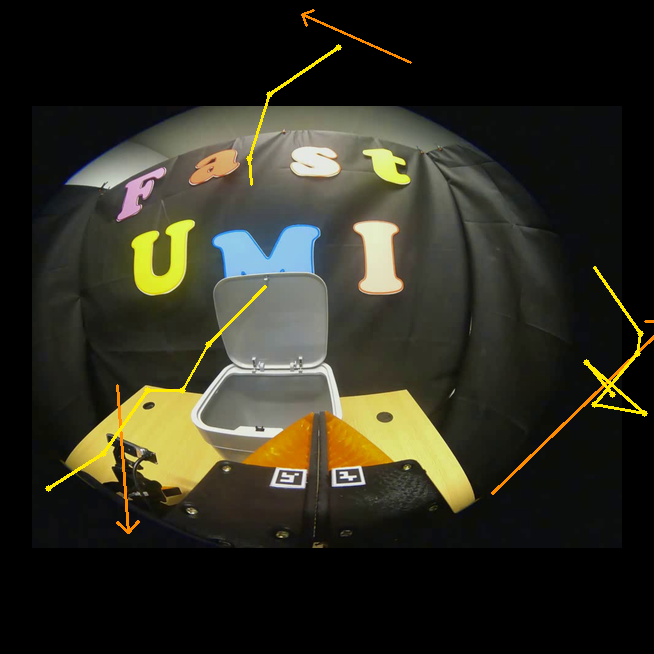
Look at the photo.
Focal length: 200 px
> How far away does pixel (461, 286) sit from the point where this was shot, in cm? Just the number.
65.9
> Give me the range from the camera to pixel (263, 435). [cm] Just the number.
18.6
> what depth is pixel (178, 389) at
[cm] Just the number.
62.0
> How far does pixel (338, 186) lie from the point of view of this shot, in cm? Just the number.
52.1
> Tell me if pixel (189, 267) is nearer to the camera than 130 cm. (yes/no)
Yes
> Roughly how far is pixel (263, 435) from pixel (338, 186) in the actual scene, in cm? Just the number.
78.7
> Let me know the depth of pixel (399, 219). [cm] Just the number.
58.3
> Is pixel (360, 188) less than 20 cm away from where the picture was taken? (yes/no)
No
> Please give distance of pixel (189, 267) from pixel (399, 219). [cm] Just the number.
75.8
